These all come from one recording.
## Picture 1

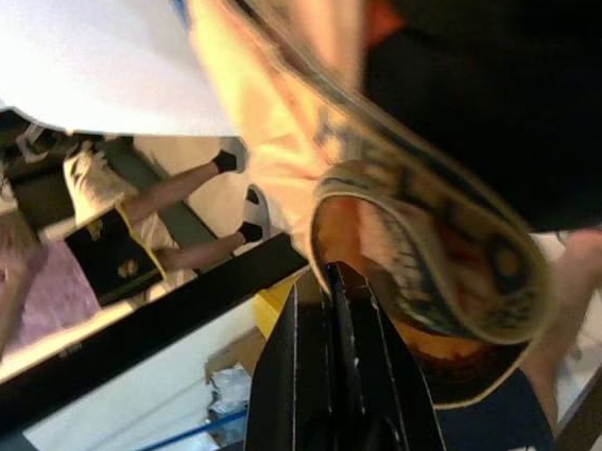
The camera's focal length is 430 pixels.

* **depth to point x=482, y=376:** 4.0 inches
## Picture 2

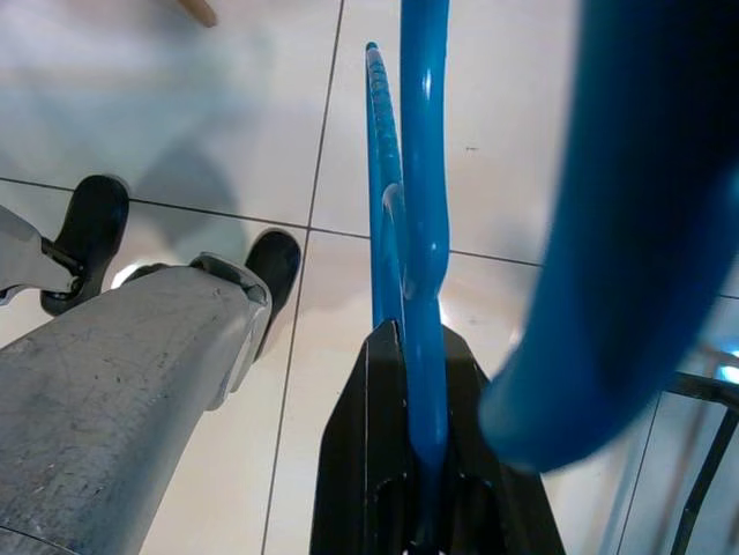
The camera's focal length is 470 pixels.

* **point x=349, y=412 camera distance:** 2.8 inches
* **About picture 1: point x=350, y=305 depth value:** 3.3 inches
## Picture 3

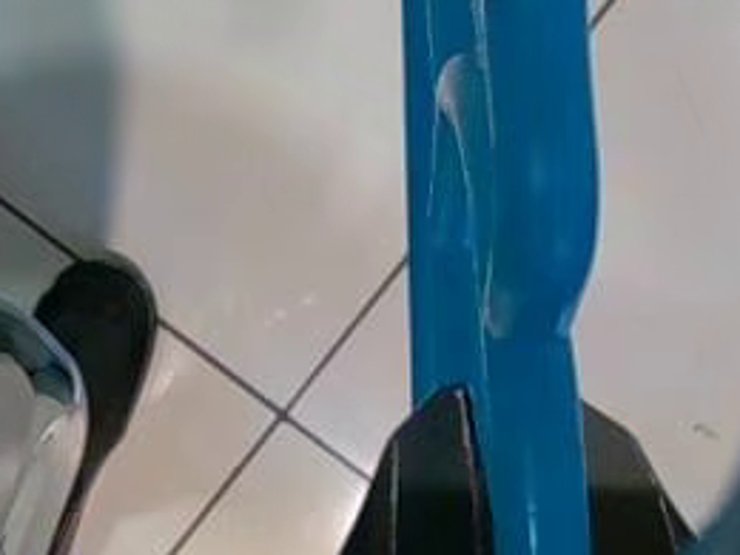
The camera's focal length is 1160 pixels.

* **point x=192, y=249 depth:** 25.7 inches
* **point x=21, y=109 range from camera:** 25.2 inches
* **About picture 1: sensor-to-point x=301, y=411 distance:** 2.6 inches
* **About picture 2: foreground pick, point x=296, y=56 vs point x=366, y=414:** point x=366, y=414
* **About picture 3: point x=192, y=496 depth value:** 26.0 inches
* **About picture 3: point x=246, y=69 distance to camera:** 25.3 inches
